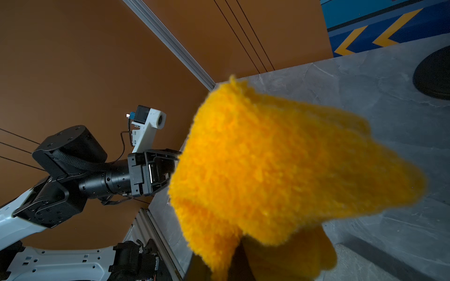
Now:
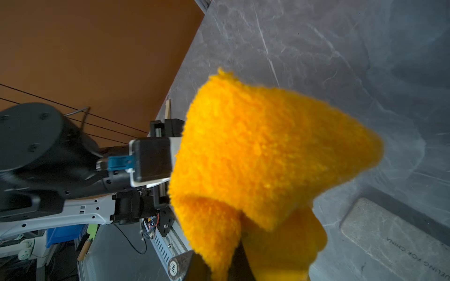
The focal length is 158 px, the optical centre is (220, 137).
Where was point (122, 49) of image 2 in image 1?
hidden
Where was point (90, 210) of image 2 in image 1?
[92, 259]
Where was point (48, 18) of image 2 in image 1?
[98, 104]
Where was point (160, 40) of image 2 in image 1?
[175, 113]
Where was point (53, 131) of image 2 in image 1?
moved
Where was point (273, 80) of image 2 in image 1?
hidden
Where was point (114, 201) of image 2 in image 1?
[114, 251]
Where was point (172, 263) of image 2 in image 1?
out of view
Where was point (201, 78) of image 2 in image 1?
hidden
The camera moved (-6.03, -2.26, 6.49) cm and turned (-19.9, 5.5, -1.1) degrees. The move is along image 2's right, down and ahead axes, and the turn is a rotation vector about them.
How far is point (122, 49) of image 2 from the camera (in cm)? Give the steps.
In image 1: hidden, so can't triangulate
Depth by eye ≈ 57.8 cm
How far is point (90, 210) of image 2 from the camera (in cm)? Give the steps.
In image 1: (92, 259)
Lens distortion: small, but non-square pixels can throw off triangulation
Depth by eye ≈ 38.9 cm
